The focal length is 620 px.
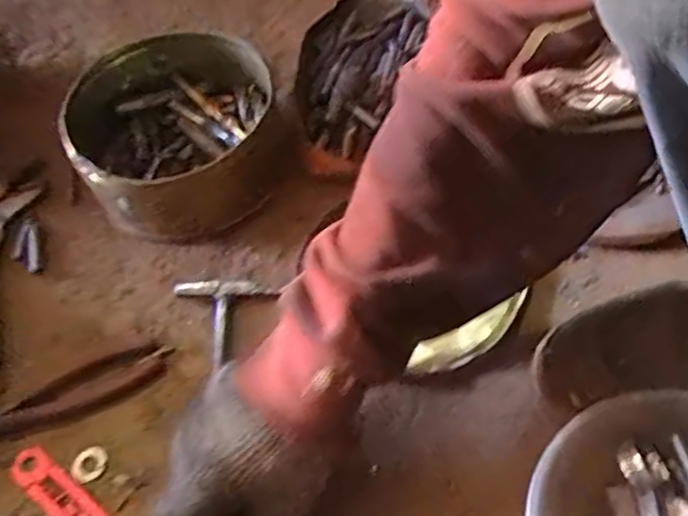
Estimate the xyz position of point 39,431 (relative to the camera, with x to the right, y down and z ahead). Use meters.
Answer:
(-0.222, 0.127, 0.451)

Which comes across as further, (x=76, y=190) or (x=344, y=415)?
(x=76, y=190)

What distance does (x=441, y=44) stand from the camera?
332mm

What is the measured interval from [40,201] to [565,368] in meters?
0.461

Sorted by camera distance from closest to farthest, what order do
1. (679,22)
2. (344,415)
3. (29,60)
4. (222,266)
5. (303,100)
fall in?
1. (679,22)
2. (344,415)
3. (222,266)
4. (303,100)
5. (29,60)

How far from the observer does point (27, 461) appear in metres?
0.443

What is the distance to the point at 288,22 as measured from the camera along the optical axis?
747mm

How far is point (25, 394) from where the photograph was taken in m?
0.485

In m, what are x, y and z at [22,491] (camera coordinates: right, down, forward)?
(-0.224, 0.163, 0.431)

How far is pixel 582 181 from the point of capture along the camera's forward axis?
1.149ft

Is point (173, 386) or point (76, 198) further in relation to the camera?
point (76, 198)

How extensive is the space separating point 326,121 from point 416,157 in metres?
0.284

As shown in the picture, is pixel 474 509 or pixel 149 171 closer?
pixel 474 509

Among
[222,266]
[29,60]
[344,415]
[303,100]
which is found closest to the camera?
[344,415]

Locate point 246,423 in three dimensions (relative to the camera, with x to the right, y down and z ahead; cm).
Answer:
(-5.4, 9.3, 34.7)

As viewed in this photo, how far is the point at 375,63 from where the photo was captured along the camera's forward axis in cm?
64.9

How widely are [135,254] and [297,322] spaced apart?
0.256m

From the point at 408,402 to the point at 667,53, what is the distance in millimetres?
338

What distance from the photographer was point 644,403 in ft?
1.213

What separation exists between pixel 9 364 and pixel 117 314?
0.089m

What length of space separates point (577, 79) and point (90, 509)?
1.340 feet

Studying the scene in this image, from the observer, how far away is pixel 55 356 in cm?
49.7

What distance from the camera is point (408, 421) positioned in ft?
1.498
